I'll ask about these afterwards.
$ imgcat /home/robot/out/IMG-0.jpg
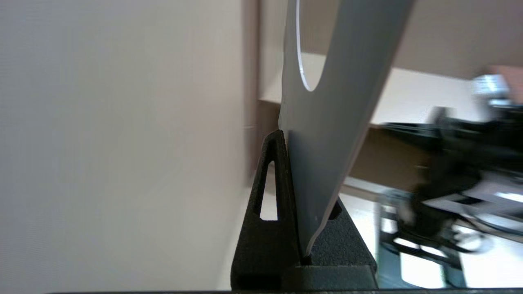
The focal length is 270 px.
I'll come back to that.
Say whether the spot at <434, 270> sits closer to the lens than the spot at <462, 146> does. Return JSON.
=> {"result": false}
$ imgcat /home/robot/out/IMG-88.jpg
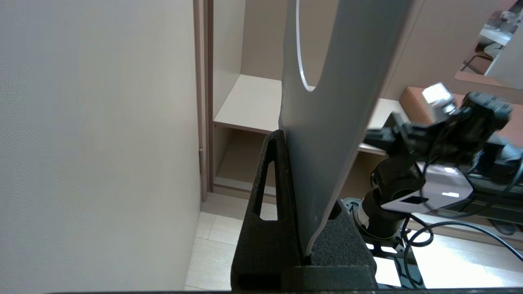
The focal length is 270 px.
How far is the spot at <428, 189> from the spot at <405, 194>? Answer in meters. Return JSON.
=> {"result_m": 0.035}
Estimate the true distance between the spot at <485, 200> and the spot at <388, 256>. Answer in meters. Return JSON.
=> {"result_m": 0.201}
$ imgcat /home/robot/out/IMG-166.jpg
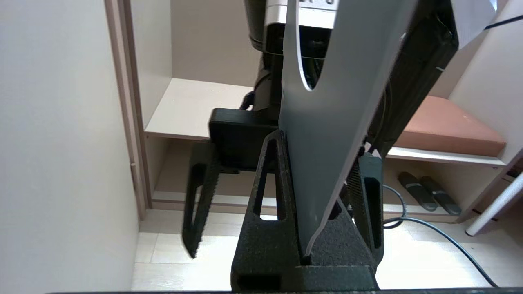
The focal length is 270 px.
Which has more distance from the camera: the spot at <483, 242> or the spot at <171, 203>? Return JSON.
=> {"result": "spot at <483, 242>"}
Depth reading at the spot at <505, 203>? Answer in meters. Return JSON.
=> {"result_m": 1.165}
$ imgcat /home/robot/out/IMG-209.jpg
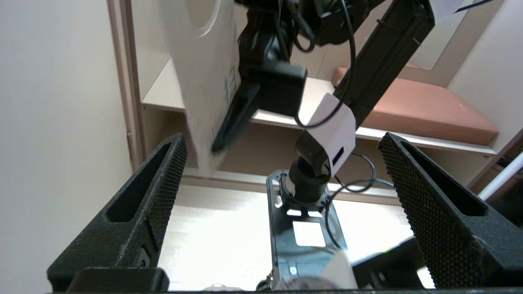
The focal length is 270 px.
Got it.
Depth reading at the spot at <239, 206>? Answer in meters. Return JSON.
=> {"result_m": 1.222}
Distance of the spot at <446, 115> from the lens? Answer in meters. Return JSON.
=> {"result_m": 1.141}
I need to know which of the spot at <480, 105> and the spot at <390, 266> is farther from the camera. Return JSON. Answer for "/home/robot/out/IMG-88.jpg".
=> {"result": "spot at <390, 266>"}
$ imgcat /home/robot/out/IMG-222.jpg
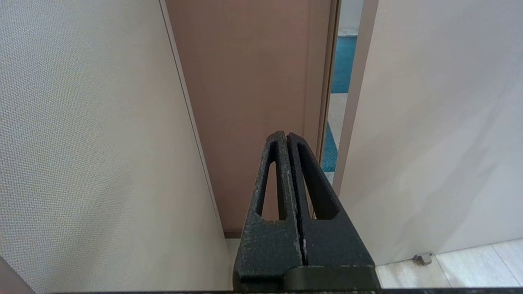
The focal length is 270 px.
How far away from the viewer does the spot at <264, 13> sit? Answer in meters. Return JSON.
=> {"result_m": 0.530}
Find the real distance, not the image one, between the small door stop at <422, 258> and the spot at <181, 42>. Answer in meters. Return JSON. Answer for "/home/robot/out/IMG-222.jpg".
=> {"result_m": 0.961}
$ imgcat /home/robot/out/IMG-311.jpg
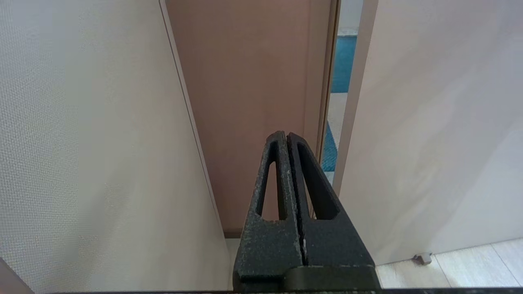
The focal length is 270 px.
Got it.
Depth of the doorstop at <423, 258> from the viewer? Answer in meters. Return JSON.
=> {"result_m": 0.870}
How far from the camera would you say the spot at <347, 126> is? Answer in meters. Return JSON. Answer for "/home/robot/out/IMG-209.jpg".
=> {"result_m": 0.461}
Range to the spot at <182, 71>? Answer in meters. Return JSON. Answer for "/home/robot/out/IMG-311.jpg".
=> {"result_m": 0.568}
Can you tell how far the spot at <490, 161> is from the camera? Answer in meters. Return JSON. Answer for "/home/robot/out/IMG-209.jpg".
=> {"result_m": 1.166}
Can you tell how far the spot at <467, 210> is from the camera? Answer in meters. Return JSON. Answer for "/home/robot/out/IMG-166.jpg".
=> {"result_m": 1.295}
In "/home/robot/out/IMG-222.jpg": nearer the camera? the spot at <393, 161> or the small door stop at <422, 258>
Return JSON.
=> {"result": "spot at <393, 161>"}
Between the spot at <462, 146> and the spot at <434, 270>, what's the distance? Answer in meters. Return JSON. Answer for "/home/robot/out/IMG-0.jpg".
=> {"result_m": 0.256}
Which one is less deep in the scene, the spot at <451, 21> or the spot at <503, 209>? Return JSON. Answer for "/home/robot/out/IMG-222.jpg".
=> {"result": "spot at <451, 21>"}
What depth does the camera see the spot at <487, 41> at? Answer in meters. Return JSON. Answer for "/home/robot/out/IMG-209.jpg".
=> {"result_m": 1.229}
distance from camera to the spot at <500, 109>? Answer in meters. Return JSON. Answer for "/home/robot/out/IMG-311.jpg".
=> {"result_m": 0.552}
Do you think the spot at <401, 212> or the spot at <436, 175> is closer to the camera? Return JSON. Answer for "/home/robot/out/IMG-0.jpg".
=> {"result": "spot at <436, 175>"}
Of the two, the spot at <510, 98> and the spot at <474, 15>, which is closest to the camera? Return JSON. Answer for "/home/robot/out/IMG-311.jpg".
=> {"result": "spot at <474, 15>"}
